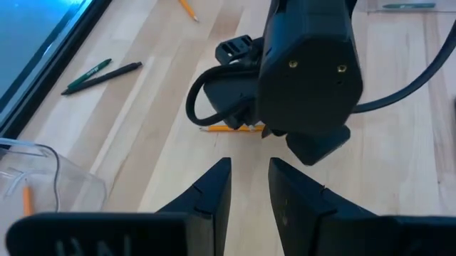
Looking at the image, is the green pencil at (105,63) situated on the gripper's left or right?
From what I can see, left.
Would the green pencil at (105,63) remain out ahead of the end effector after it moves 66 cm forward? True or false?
false
